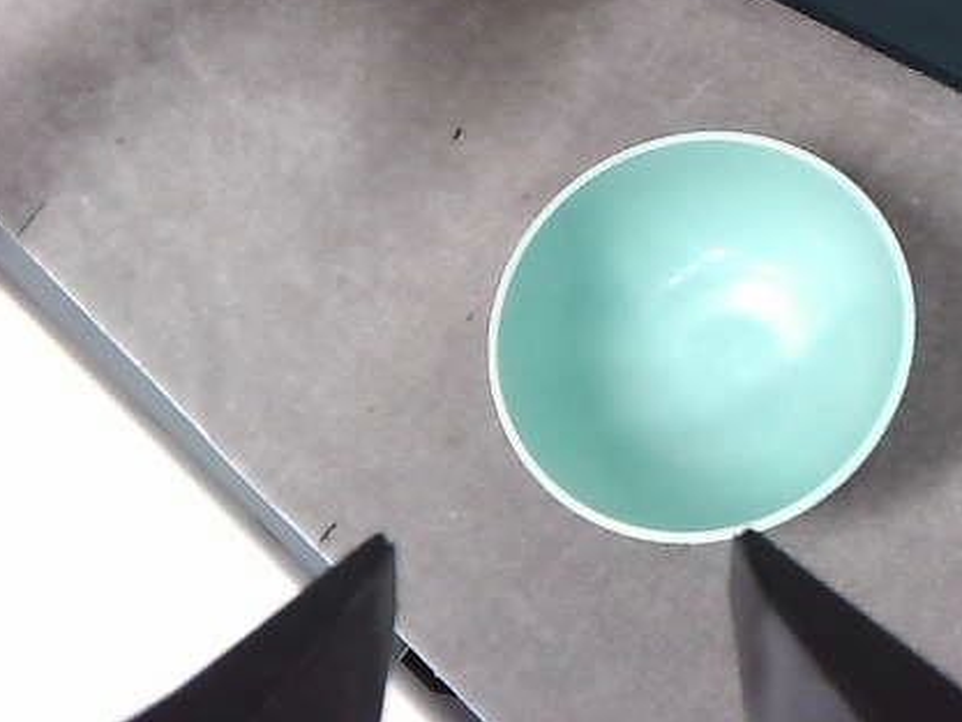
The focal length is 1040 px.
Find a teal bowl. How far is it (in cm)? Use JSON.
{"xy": [702, 321], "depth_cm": 34.2}
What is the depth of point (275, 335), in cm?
40.4
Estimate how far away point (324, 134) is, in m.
0.426
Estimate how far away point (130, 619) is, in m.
0.387
